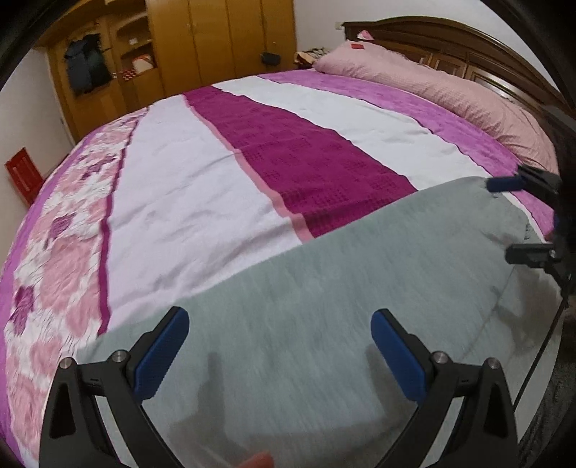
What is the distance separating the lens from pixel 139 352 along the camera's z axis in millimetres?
69

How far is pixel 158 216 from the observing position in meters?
0.25

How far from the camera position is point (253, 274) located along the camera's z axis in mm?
186

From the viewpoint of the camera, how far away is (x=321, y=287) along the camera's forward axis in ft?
0.55

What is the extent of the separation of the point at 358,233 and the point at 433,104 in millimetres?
942

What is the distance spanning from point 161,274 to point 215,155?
0.23 meters

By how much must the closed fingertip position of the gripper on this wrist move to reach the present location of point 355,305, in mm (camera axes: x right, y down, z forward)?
(57, 9, 21)

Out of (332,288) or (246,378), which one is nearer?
(246,378)

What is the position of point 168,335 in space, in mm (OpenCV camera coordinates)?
(-51, 41, 88)

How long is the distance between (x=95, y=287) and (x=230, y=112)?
0.52 m

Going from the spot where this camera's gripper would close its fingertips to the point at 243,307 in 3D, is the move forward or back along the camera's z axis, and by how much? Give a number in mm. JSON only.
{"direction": "forward", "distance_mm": 35}

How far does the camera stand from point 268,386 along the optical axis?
120 mm

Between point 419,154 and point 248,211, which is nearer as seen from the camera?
point 248,211

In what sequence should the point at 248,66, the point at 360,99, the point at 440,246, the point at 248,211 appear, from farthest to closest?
the point at 248,66, the point at 360,99, the point at 248,211, the point at 440,246

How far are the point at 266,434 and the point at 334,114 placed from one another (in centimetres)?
58.3

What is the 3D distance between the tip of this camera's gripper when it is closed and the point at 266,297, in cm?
4.1

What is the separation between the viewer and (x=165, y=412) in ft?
0.35

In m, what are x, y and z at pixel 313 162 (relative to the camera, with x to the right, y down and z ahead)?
(0.051, -0.122, 0.306)

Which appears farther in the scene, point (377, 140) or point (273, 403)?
point (377, 140)

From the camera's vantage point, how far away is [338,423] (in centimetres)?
9.9

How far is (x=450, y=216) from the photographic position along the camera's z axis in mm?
203

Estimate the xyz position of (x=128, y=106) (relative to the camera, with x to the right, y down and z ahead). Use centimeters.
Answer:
(-198.3, -184.3, 196.7)

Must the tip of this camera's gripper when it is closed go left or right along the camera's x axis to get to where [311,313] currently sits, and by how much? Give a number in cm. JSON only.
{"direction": "right", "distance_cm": 2.4}

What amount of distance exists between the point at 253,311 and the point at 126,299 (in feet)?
0.43

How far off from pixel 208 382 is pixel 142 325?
8.4 cm

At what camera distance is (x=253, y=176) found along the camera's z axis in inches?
11.36

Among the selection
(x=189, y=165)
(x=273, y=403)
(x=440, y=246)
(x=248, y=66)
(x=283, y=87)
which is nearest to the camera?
(x=273, y=403)
